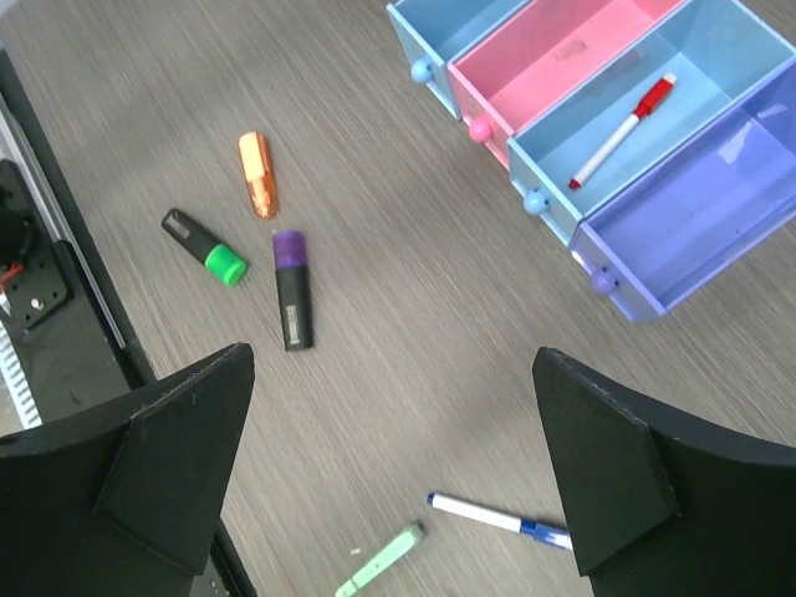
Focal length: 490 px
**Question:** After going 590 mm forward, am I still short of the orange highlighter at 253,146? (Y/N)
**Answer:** N.

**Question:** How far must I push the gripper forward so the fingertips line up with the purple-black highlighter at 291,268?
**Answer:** 211 mm.

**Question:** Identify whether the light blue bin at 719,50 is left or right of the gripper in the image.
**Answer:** Right.

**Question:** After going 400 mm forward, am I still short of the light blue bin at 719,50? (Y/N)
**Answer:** N.

